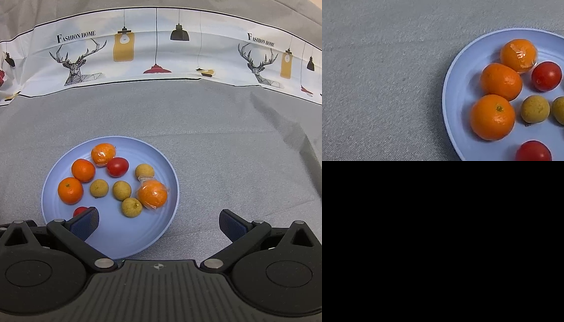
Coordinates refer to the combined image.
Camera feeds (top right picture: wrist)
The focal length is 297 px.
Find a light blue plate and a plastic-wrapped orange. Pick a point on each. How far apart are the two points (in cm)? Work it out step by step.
Light blue plate: at (460, 93), depth ~ 27.2 cm
Plastic-wrapped orange: at (519, 55), depth ~ 28.1 cm
Offset across the image ~ 7.0 cm
Depth offset = 28.1 - 27.2 = 0.9 cm
Total distance = sqrt(offset across the image**2 + depth offset**2) = sqrt(7.0**2 + 0.9**2) = 7.1 cm
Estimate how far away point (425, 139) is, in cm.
25.6
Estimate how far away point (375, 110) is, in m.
0.265
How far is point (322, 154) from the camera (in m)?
0.234
